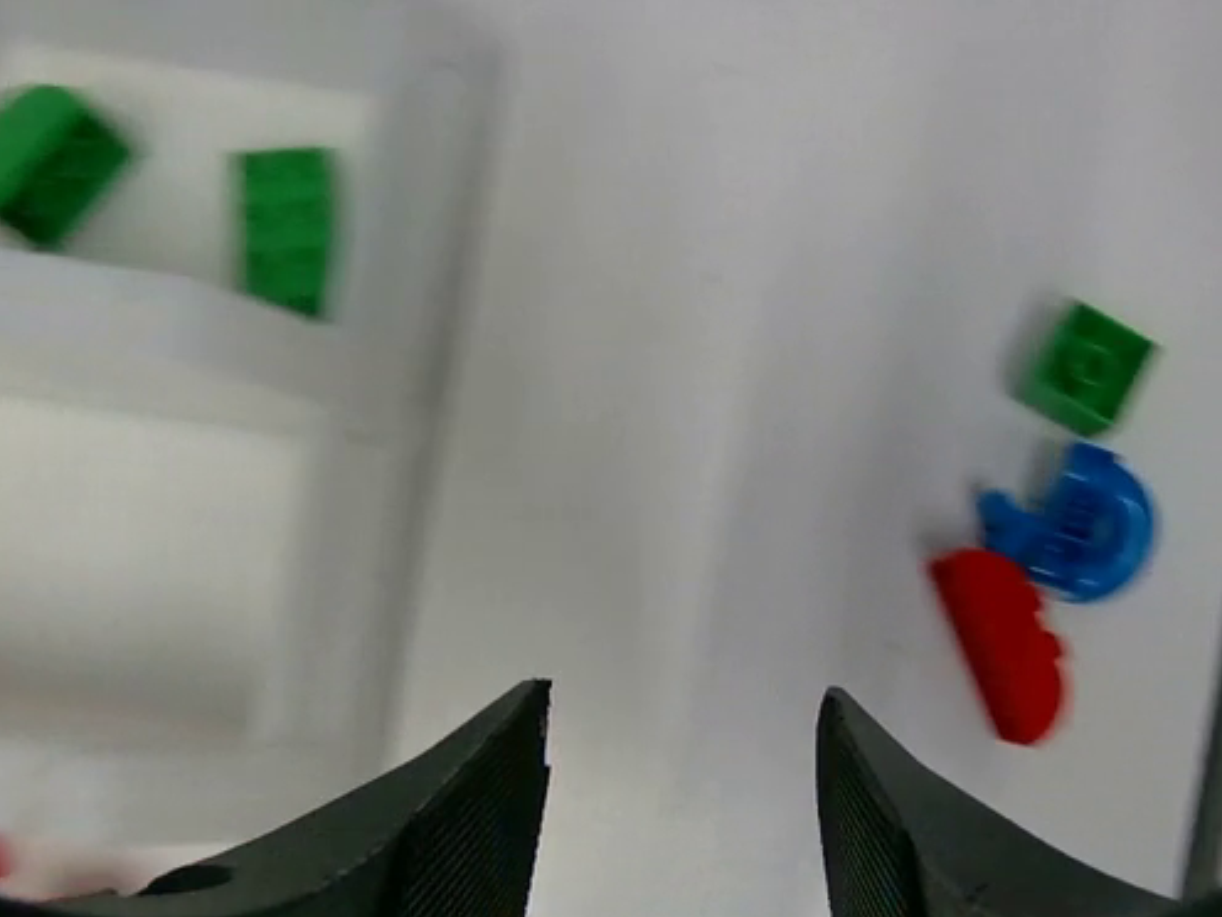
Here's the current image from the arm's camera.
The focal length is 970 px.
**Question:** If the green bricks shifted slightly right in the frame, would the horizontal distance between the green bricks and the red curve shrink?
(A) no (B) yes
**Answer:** (B) yes

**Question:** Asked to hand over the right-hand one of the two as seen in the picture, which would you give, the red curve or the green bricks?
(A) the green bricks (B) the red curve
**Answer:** (B) the red curve

